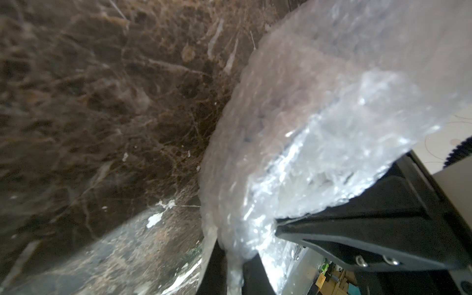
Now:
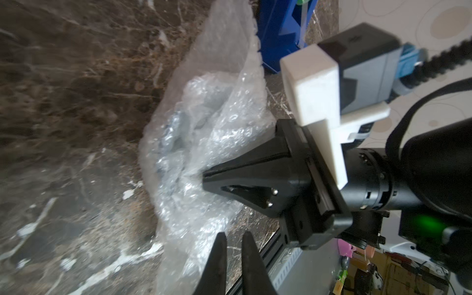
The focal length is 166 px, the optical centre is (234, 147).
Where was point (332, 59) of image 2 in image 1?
out of view
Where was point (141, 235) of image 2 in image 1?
[165, 270]
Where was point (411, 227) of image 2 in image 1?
moved
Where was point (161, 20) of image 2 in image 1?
out of view
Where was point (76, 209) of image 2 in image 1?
[76, 253]
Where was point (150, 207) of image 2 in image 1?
[180, 233]
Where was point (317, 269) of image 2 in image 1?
[309, 266]
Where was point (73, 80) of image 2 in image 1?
[77, 20]
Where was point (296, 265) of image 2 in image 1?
[297, 266]
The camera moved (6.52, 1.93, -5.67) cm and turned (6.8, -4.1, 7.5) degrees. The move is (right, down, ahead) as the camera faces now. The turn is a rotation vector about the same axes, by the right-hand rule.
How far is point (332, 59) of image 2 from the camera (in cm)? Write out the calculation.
Match in image 1: out of view, so can't triangulate
Depth ≈ 7.4 cm
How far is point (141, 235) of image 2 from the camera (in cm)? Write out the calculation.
Match in image 1: (165, 270)
Lens distortion: small, but non-square pixels can throw off triangulation
Depth ≈ 17.0 cm
